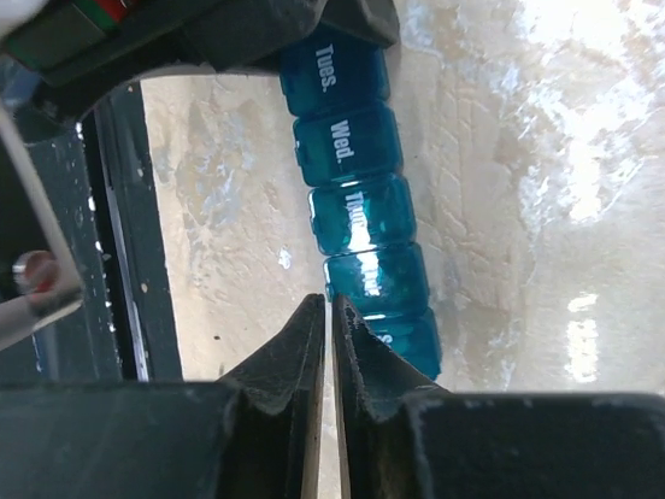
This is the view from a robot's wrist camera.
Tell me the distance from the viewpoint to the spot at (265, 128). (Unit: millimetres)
220 mm
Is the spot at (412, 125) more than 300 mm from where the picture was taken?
no
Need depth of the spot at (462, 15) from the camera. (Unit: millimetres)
183 mm
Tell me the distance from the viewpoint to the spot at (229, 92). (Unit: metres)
0.223 m
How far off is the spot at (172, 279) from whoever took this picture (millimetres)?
254 mm
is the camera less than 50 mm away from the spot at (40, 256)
no
